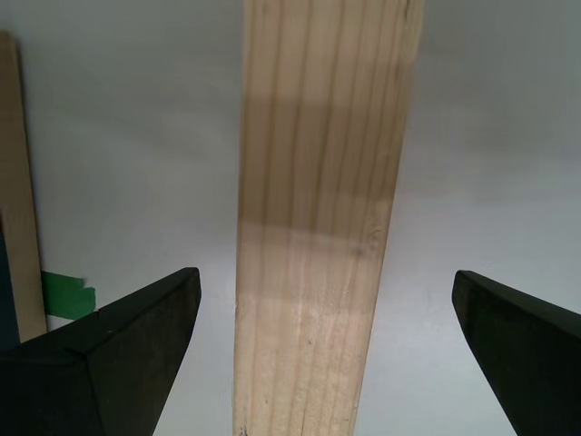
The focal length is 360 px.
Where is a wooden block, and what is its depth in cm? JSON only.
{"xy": [328, 64], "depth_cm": 7.3}
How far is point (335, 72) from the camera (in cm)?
7.3
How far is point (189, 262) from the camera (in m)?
0.164
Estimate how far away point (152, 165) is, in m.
0.153
